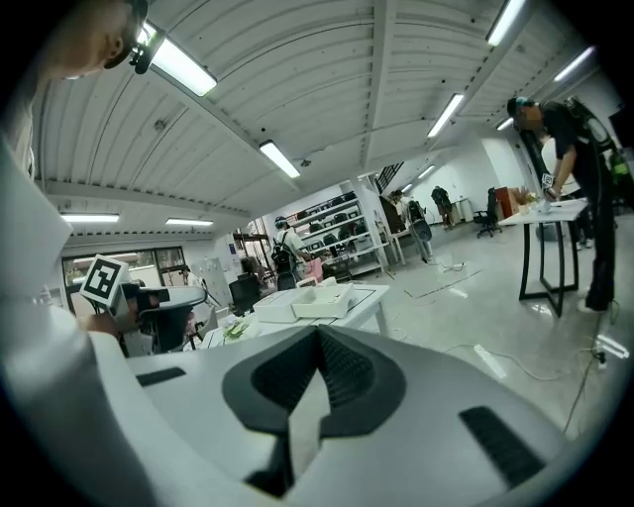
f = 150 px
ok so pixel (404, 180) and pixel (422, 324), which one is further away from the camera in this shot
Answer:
pixel (404, 180)
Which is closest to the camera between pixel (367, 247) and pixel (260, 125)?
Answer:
pixel (260, 125)
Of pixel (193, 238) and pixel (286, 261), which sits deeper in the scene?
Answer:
pixel (193, 238)
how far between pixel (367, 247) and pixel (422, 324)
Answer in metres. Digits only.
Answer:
2.39
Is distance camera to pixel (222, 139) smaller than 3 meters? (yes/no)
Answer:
Yes
